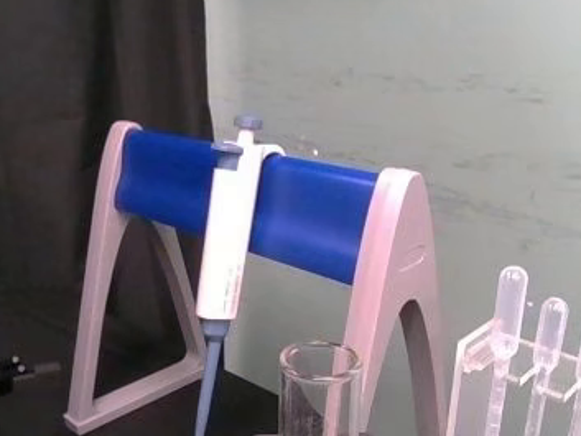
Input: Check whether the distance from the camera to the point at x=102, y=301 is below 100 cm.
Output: yep
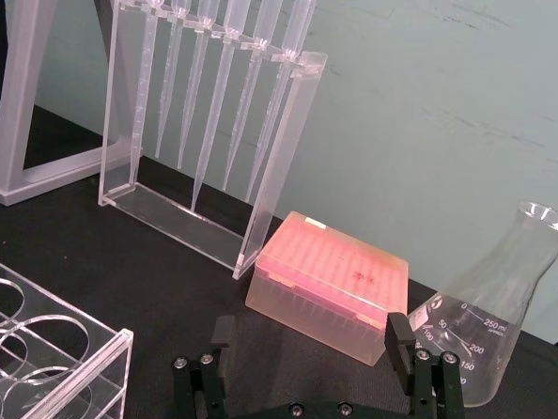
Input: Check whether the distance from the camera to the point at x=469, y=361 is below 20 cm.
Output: nope
